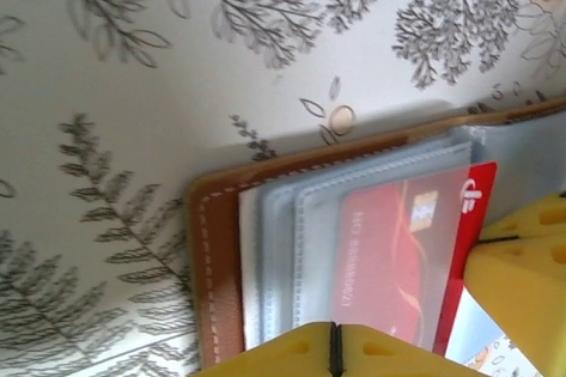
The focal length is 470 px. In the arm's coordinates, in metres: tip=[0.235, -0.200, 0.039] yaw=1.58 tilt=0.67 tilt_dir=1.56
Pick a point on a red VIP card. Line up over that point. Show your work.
Red VIP card: pixel (401, 229)
Spot straight below the gripper: (290, 302)
Offset right in the image: about 0.033 m
Offset up in the image: about 0.008 m
Image right, in the arm's axes = (cos(yaw), sin(yaw)) = (cos(1.58), sin(1.58)) = (-0.009, 1.000)
Image up, in the arm's axes = (-sin(yaw), cos(yaw)) = (-1.000, -0.009)
Move = offset right * image right + offset up * image up = 0.033 * (-0.009, 1.000) + 0.008 * (-1.000, -0.009) = (-0.008, 0.033) m
New position = tip + move = (0.235, -0.200) + (-0.008, 0.033) = (0.227, -0.167) m
Distance to move = sqrt((-0.008)^2 + 0.033^2) = 0.034 m
Lined up already (within 0.02 m)? 0.034 >= 0.02, so no
